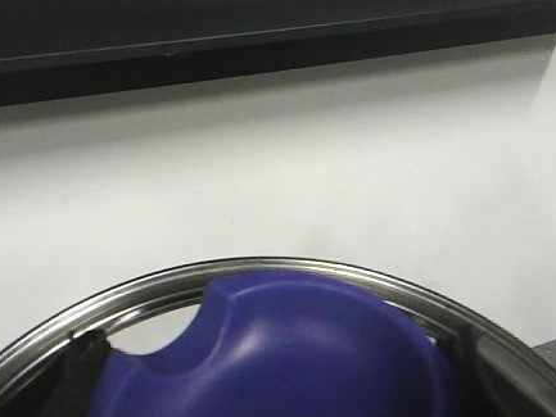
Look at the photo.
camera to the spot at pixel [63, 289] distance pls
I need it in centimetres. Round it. Around 41 cm
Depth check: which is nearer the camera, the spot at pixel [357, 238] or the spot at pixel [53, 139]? The spot at pixel [53, 139]
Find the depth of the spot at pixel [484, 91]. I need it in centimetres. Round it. Around 48 cm
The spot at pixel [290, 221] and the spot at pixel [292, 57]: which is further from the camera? The spot at pixel [290, 221]
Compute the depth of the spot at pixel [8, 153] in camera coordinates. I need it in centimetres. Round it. Around 37 cm
